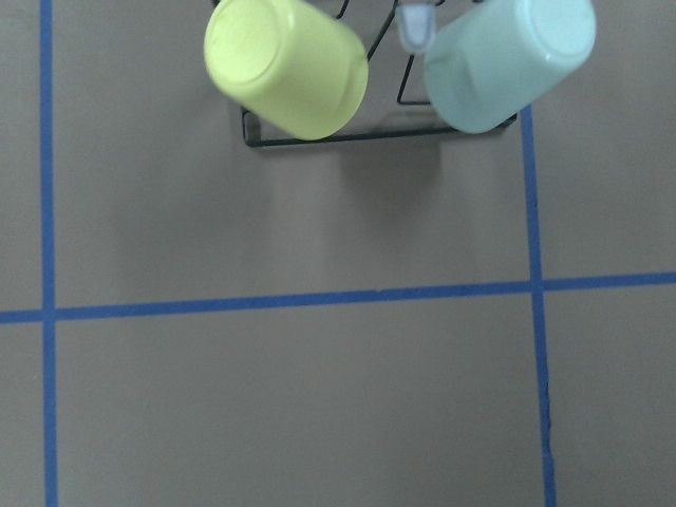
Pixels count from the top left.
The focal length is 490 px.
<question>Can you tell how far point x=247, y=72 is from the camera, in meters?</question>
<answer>0.256 m</answer>
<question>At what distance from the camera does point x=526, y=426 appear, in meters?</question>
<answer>0.410 m</answer>
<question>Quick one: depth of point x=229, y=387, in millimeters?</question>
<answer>403 mm</answer>
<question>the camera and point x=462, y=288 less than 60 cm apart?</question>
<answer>yes</answer>
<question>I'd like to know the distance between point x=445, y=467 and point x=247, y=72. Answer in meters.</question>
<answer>0.339 m</answer>
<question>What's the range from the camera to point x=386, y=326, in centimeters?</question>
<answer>41.0 cm</answer>
